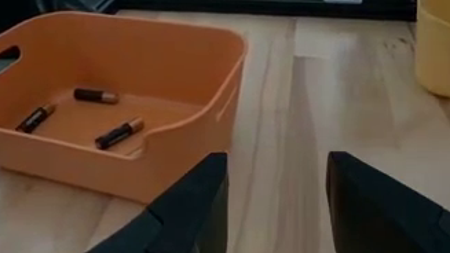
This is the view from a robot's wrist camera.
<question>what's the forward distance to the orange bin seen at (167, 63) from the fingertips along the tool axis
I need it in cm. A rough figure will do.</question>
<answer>27 centimeters.</answer>
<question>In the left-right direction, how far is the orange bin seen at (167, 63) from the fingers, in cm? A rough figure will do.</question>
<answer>Looks like 7 centimeters left.</answer>
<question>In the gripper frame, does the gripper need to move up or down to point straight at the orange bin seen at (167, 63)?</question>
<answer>You'd move down.</answer>
